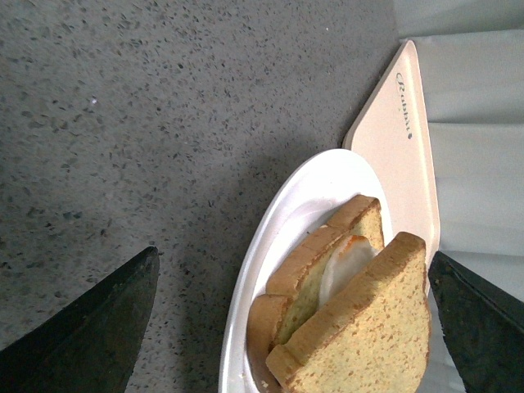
What lateral offset do the fingertips have to make up to be aligned with the thin plate at [337, 175]?
Answer:
right: 1.6 inches
Distance from the jaw tips to the thin plate at [337, 175] along the approach axis?
Answer:
about 4.6 inches
